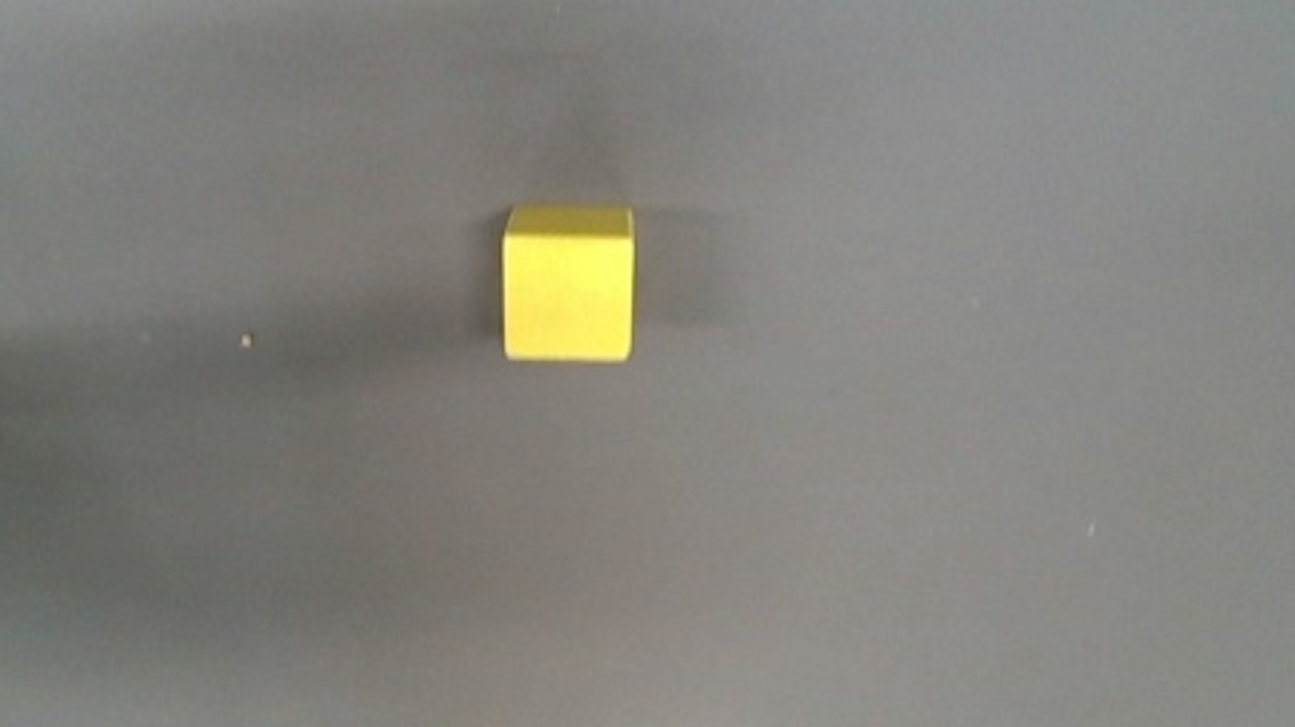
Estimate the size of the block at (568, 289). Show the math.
True size ≈ 6.3 cm
Edge pixels: (568, 206), (568, 362)
Size in the image = 362 - 206 = 156 px
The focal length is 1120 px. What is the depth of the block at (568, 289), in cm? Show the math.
Distance from the camera = focal length × true size / size in the image = 1120 × 6.3 / 156 = 45.2 cm
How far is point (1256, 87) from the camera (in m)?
0.431
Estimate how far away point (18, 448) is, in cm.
51.5
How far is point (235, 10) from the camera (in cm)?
43.4
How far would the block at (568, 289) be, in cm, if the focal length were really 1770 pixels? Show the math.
Distance from the camera = focal length × true size / size in the image = 1770 × 6.3 / 156 = 71.5 cm
